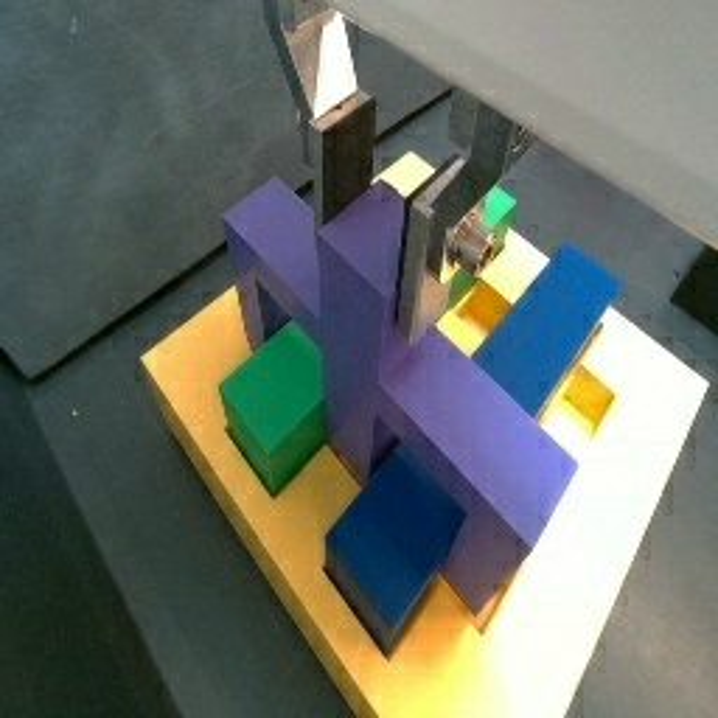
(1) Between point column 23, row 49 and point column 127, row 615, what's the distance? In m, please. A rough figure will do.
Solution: It comes to 0.27 metres.
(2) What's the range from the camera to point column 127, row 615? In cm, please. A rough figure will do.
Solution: It's roughly 22 centimetres from the lens.
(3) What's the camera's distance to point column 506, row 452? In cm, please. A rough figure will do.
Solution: That's 14 centimetres.
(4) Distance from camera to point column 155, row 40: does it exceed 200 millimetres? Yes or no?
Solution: yes
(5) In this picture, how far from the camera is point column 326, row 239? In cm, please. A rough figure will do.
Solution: The camera is 14 centimetres from point column 326, row 239.
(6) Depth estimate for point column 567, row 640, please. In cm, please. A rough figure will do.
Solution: 18 centimetres.
